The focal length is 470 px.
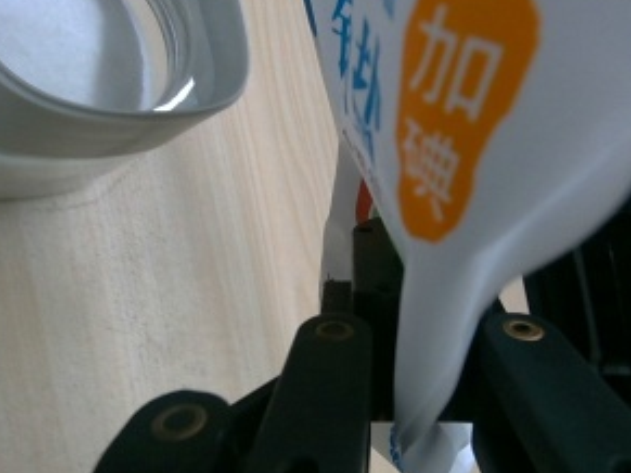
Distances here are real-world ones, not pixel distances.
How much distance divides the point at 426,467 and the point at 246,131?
0.223m

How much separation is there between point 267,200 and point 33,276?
0.123m

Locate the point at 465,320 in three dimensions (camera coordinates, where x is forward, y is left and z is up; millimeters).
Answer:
(66, -21, -12)

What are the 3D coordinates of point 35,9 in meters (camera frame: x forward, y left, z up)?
(0.141, 0.080, 0.065)

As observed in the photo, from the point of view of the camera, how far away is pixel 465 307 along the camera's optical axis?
64mm

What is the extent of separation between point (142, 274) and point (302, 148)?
5.17 inches

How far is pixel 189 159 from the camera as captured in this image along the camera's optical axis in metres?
0.245

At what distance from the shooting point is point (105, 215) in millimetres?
212

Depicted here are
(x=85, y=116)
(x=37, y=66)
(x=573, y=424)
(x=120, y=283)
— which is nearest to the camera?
(x=573, y=424)

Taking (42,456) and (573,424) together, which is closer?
(573,424)

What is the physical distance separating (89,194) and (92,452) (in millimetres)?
104

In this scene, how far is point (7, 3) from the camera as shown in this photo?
135mm

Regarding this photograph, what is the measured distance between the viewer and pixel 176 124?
12.9 cm

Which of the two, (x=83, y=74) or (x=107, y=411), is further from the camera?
(x=107, y=411)

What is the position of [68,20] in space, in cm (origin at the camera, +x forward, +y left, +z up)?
(14.9, 7.4, 6.6)

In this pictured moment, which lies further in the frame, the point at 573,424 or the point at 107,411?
the point at 107,411

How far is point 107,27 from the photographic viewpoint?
16.0cm

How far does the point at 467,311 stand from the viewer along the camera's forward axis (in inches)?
2.55

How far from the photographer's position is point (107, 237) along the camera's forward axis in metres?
0.211

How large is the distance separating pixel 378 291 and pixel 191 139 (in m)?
0.189

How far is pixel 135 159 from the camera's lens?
0.221 m

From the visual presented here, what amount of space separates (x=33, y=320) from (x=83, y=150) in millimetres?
89

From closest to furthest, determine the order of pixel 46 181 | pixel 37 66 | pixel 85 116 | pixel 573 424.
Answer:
pixel 573 424
pixel 85 116
pixel 37 66
pixel 46 181
